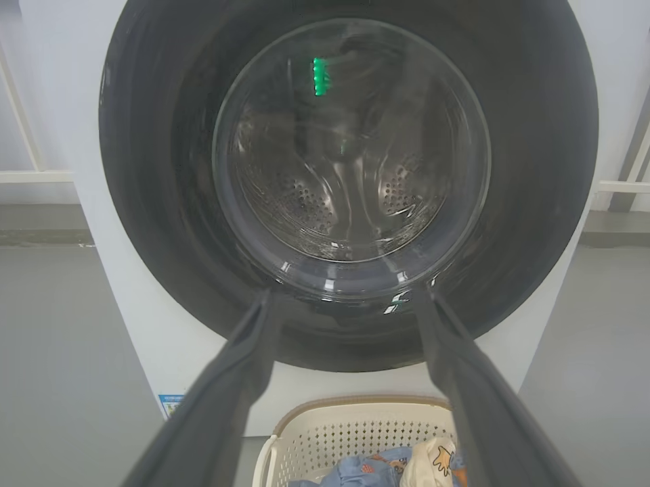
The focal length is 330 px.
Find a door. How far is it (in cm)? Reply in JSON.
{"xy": [535, 170], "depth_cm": 33.7}
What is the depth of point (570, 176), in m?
0.33
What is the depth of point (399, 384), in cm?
52.8
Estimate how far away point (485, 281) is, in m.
0.40
